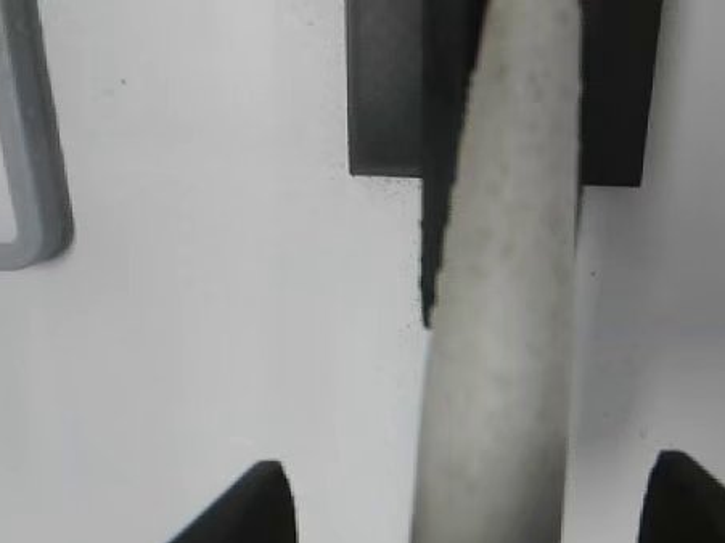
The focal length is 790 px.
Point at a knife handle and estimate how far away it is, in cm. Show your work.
Pixel: (499, 320)
Edges: (425, 383), (569, 387)
Span in pixels = √((569 - 425)² + (387 - 383)²) = 144 px
True span ≈ 1.6 cm
Depth = focal length × true span / span in pixels = 790 × 1.6 / 144 = 8.8 cm
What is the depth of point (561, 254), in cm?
8.1
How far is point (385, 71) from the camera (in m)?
0.201
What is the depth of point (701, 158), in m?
0.212
